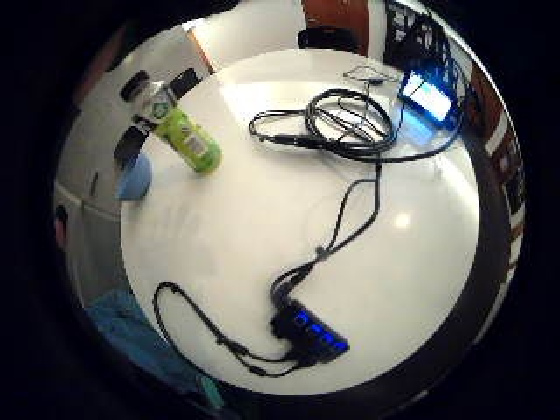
The range from the camera to the spot at pixel (275, 156) is 20cm.
Behind the spot at pixel (338, 268), at a greater camera distance, sits the spot at pixel (238, 154), by 8cm.
The distance from the spot at pixel (172, 163) to the spot at pixel (275, 156) is 27cm.
The z-distance from the camera to the spot at pixel (277, 102) is 25cm.
